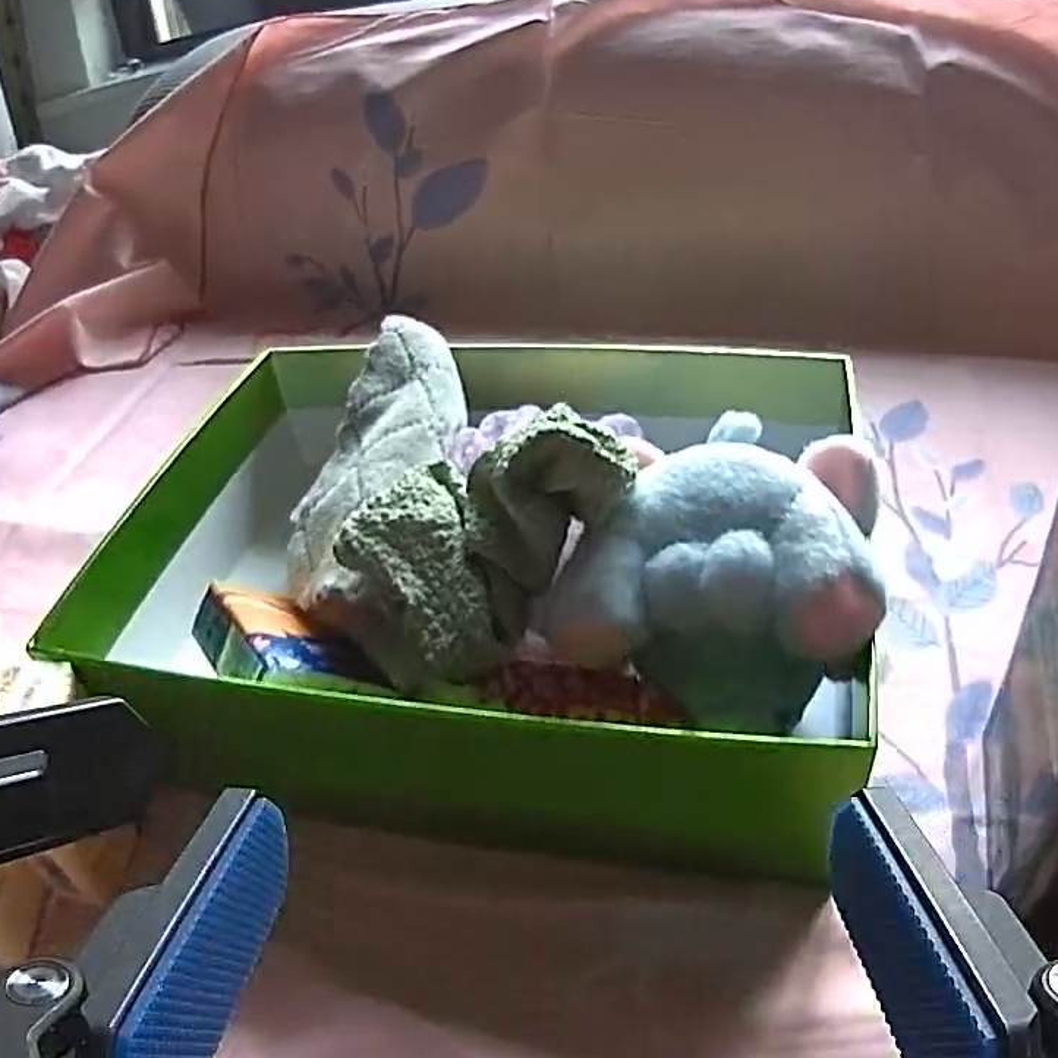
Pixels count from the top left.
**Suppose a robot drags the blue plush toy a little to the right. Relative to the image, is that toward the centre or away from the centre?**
away from the centre

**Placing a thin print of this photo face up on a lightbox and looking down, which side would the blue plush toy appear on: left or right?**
right

